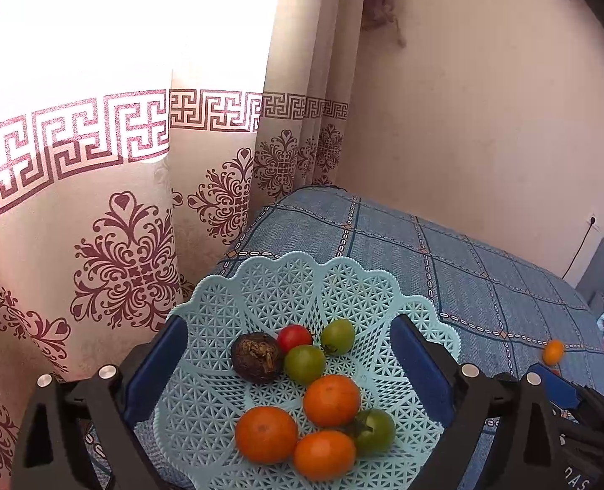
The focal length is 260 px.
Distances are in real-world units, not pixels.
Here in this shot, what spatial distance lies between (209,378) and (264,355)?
0.137 feet

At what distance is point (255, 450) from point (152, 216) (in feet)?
0.58

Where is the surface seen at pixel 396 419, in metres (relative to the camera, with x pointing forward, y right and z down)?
(0.154, 0.074, 0.132)

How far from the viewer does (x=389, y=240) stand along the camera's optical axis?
0.37 meters

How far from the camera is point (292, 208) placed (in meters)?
0.40

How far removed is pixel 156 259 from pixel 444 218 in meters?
1.16

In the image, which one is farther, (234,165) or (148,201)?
(234,165)

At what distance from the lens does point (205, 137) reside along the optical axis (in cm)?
26.3

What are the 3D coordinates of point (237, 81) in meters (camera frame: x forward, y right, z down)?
(0.240, -0.069, -0.184)

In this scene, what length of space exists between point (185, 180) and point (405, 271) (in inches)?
11.91

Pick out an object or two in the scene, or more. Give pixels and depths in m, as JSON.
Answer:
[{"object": "red tomato", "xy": [295, 336], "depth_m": 0.189}, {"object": "pale blue lattice basket", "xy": [247, 289], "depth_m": 0.200}, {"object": "patterned curtain", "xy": [121, 222], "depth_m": 0.154}]

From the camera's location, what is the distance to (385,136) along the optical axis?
96.8 centimetres

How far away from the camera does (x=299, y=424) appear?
147mm

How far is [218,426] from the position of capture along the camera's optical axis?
0.412 feet

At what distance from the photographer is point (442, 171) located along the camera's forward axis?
958mm

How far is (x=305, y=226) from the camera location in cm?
36.0

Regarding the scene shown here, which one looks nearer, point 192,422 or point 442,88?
point 192,422

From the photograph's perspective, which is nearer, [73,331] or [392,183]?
[73,331]
